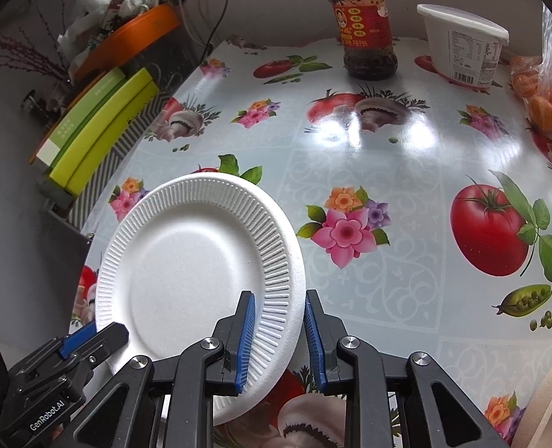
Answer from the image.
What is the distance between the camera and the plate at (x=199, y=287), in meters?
0.142 meters
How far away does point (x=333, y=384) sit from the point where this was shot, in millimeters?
62 millimeters
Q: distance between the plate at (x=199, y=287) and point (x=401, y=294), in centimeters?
12.2 centimeters
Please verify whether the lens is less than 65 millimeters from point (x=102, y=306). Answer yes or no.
no
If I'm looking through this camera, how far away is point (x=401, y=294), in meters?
0.113 meters
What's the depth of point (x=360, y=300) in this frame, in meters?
0.121 meters
